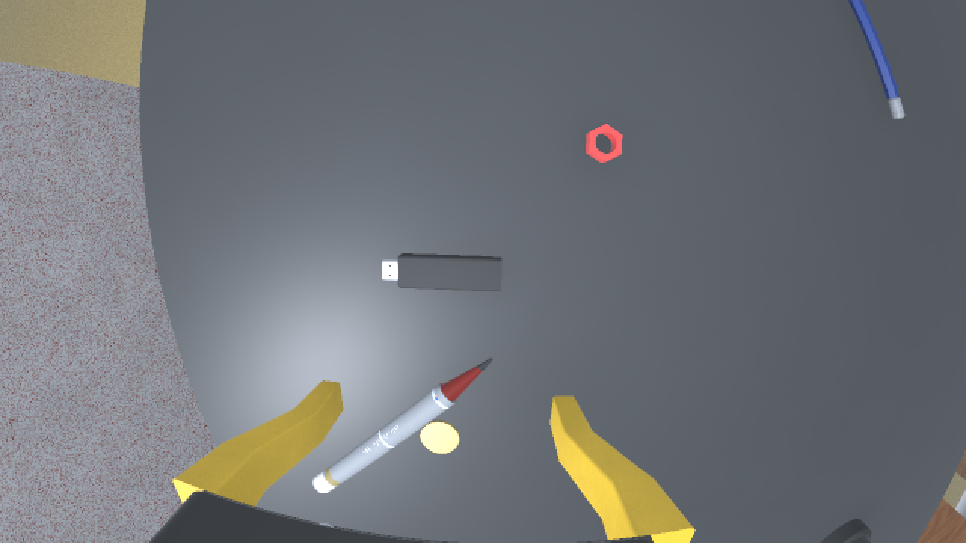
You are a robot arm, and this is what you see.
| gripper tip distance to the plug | 55 mm. |
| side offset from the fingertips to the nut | Right: 65 mm. |
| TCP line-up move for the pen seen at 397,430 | Left: 22 mm, down: 16 mm. |
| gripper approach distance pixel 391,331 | 14 mm. |
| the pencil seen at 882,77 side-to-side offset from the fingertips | Right: 248 mm. |
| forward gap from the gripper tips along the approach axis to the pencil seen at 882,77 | 8 mm. |
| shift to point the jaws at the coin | Left: 4 mm, down: 24 mm. |
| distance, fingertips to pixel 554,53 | 149 mm. |
